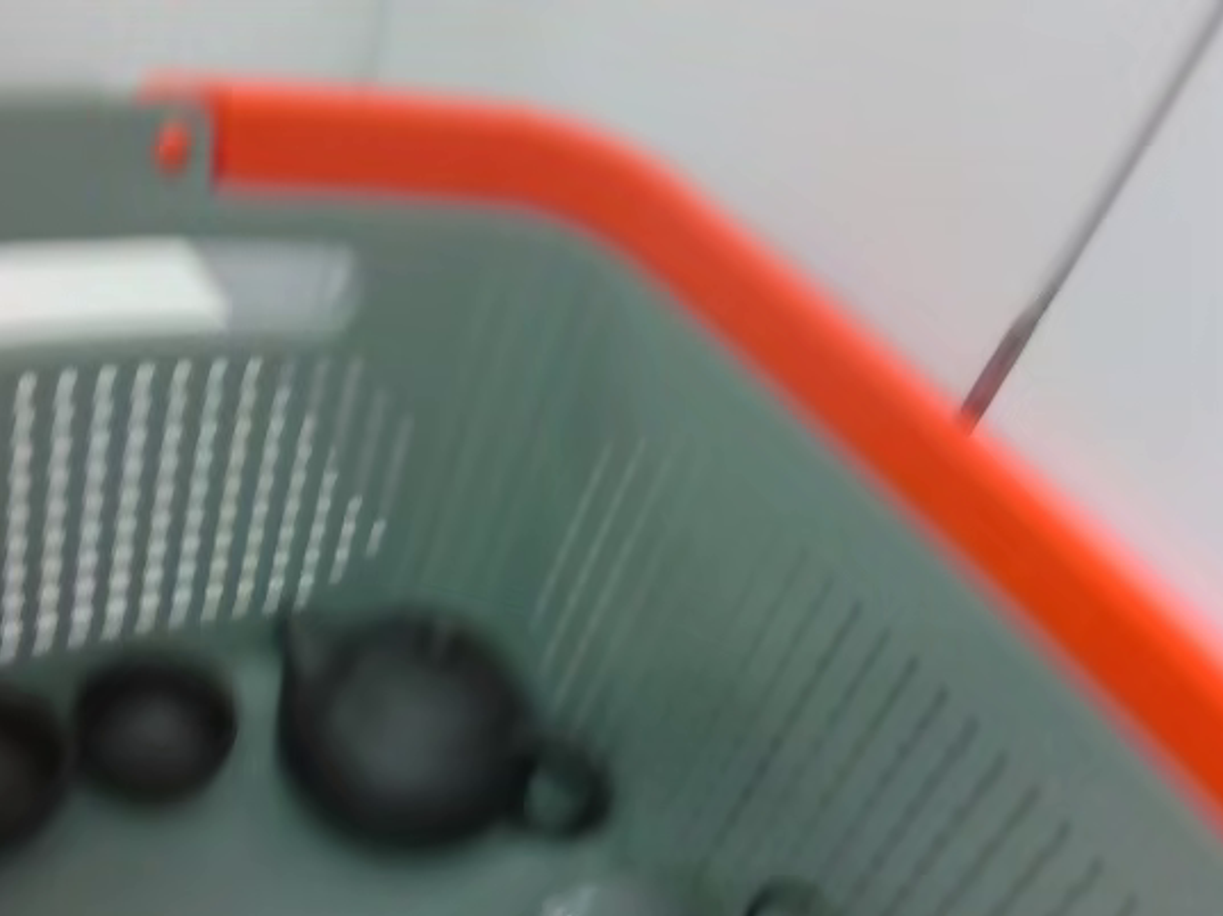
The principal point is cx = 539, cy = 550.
### If the camera's axes are x right, y down, z forward, what are the coordinates of the black teapot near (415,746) relative to the camera, in mm?
(-35, 56, 402)

### Roughly where is the black handle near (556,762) relative to the camera, in mm? Use x right, y down, z forward for the axes and give x, y, z.
(6, 66, 443)

